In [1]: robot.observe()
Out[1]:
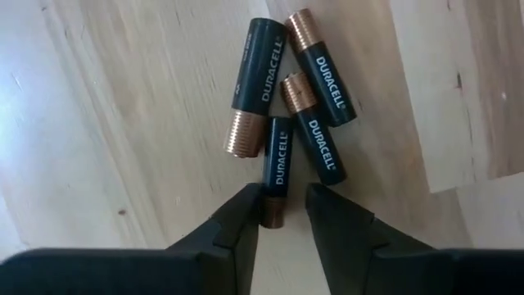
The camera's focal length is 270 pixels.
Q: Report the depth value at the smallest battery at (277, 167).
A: The depth is 4 in.
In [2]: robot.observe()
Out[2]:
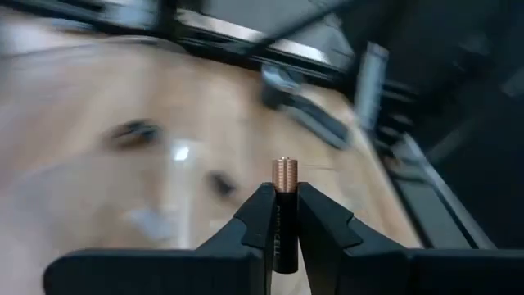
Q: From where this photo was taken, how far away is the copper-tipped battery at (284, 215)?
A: I'd estimate 4 in.
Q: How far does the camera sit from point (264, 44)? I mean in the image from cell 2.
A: That's 19 in.
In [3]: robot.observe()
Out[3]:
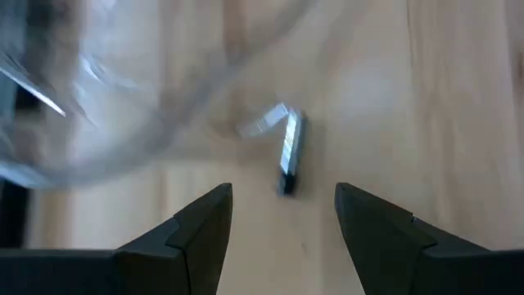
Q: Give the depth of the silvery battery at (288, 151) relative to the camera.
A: Depth: 6 in.
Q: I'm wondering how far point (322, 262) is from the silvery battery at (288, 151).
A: That's roughly 2 in.
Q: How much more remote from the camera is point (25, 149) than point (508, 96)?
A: 2 in, approximately.
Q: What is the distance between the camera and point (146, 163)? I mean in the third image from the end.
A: It's about 4 in away.
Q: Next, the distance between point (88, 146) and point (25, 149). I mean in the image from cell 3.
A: Estimated: 2 in.
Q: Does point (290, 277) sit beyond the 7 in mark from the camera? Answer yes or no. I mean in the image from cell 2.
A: yes
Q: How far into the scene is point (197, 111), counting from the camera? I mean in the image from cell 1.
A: The depth is 4 in.
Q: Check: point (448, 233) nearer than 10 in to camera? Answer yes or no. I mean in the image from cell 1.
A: yes
